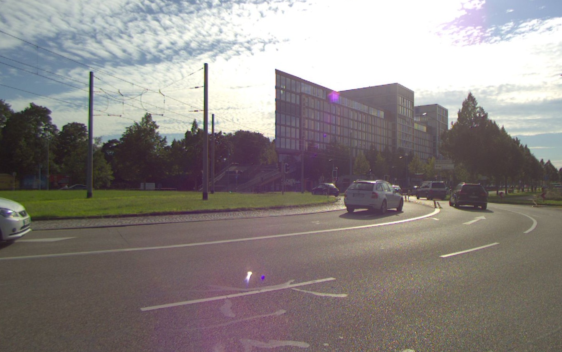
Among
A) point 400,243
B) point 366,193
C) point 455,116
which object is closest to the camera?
point 400,243

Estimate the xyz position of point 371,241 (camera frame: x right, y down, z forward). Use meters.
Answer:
(2.07, 1.44, 9.36)

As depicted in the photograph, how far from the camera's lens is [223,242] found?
907 cm

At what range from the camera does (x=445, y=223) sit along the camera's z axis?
526 inches

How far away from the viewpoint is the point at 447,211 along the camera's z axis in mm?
18430

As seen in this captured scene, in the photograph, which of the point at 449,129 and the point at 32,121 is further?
the point at 32,121

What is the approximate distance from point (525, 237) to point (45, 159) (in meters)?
87.4

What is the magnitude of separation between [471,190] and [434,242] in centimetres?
1534

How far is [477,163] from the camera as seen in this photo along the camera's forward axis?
188ft

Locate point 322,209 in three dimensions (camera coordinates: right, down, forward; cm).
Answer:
(189, 144, 1857)

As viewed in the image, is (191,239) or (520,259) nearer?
(520,259)

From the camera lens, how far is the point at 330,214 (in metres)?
16.2

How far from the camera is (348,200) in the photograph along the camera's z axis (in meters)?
17.7

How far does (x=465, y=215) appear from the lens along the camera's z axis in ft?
55.1

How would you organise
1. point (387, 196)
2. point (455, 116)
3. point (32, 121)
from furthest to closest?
point (32, 121), point (455, 116), point (387, 196)

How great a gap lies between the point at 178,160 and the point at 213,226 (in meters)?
61.1

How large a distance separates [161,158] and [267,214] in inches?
2352

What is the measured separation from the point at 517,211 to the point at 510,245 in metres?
12.6

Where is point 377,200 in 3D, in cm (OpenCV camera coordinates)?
(425, 105, 1795)

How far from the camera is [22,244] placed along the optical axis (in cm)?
896

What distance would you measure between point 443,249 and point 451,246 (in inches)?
20.1

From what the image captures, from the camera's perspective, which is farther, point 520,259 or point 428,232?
point 428,232

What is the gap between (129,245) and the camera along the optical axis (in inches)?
346
